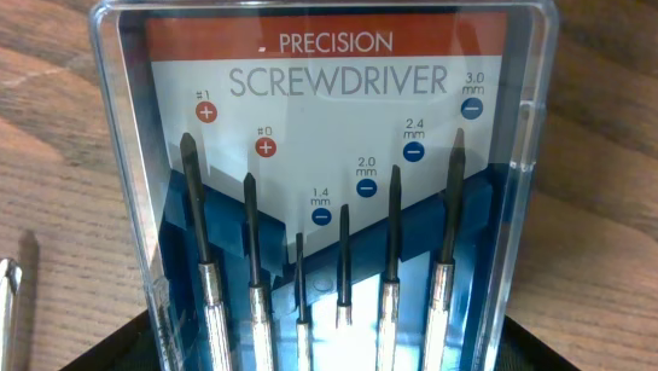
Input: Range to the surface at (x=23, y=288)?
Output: 10.0 cm
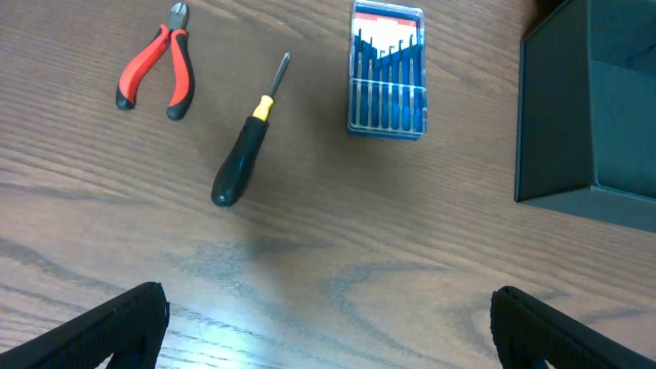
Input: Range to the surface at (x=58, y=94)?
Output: 26.6 cm
